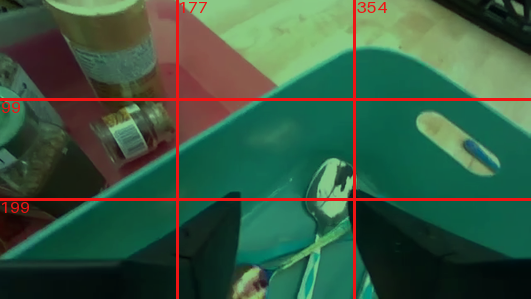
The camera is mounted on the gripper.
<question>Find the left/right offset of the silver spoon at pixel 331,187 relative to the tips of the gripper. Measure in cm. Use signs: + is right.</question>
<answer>4.3</answer>
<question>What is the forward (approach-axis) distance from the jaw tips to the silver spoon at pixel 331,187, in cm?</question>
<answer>10.6</answer>
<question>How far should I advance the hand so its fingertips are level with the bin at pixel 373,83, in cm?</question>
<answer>10.4</answer>
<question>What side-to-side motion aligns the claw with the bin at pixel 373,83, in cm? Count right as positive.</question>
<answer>6.7</answer>
